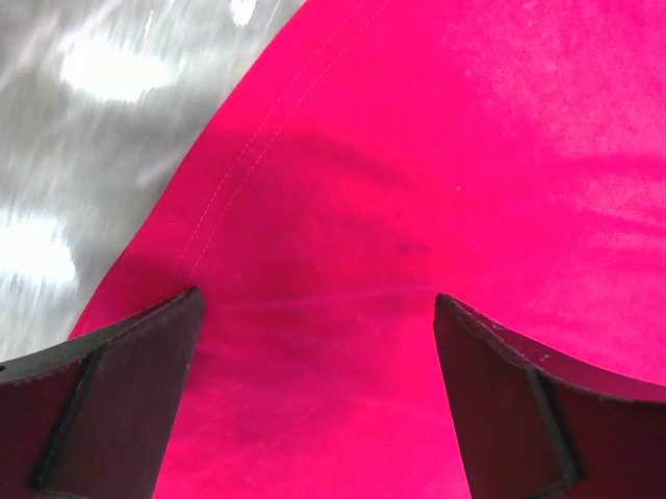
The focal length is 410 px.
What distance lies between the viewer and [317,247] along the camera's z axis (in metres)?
0.162

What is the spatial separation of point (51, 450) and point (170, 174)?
9.1 centimetres

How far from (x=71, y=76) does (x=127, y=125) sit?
0.020 m

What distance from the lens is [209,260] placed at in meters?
0.151

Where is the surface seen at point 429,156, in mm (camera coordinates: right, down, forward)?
(40, -39, 166)

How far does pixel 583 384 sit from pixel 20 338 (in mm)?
162

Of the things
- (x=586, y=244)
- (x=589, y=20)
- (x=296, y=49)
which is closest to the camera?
(x=296, y=49)

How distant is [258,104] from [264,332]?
8.7 centimetres

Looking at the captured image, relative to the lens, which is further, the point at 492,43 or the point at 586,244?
the point at 586,244

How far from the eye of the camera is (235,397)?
0.555ft

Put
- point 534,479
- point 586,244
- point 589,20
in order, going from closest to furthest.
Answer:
point 534,479, point 589,20, point 586,244

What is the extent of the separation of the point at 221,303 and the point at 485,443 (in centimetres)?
10.2

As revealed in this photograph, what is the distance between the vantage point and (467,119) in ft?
0.547

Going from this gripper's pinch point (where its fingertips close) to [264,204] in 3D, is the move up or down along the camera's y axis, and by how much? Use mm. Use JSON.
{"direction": "up", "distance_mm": 36}

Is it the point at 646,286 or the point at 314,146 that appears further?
the point at 646,286

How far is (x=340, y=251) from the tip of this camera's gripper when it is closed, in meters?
0.026

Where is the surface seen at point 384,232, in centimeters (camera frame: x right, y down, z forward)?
(2.2, -0.8, 16.9)

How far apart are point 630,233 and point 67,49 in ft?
0.820

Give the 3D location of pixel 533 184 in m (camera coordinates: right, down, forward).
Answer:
(0.090, -0.030, 0.182)

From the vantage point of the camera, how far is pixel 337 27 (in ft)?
0.472

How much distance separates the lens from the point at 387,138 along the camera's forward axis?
6.24 inches

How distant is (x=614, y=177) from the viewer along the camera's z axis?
193 mm

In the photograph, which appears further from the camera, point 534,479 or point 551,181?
point 551,181

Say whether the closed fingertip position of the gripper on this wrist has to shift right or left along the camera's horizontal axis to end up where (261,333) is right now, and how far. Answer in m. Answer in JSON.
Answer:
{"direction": "left", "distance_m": 0.022}

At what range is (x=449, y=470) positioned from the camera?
0.218m

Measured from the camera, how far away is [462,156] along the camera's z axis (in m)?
0.170

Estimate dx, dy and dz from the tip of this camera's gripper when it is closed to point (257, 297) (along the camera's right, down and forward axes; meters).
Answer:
(-0.023, 0.000, 0.010)
